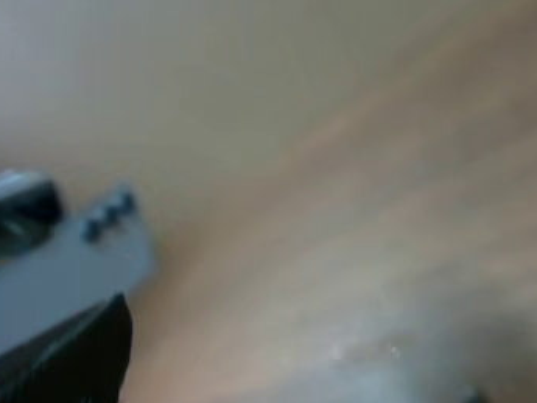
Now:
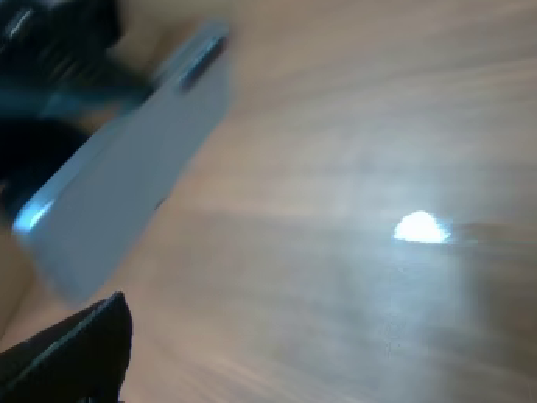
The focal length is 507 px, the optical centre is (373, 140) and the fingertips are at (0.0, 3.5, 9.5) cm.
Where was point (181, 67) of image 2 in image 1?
[84, 218]
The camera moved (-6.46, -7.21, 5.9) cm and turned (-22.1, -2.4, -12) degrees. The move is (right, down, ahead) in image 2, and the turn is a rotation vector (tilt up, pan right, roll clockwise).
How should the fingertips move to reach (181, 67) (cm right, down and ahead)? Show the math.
Same point in image 1: (84, 218)
Lens distortion: small
With the camera's turn undone = (84, 218) rotated by (22.1, 2.4, 12) degrees = (112, -40)
Disparity in y = -40 - 67 = -107 px
Pixels from centre = -40 - 140 = -180 px
Depth = (focal length · move down - pixels from centre · move ahead) / disparity = (507 · (-7.21) - (-180) · 5.9) / (-107) = (-3655.47 - (-1062)) / (-107) = -2593.47 / (-107) = 24.2 cm
Right of the camera = (x - centre x) · depth / focal length = (181 - 373) · 24.2 / 507 = -9.2 cm
Down from the camera = (y - centre y) · depth / focal length = (67 - 140) · 24.2 / 507 = -3.5 cm
Offset = (right, down, depth) - fingertips = (-9.2, -3.5, 24.2) - (0.0, 3.5, 9.5) = (-9.2, -7.0, 14.7) cm
Would the fingertips close on that exact spot? no
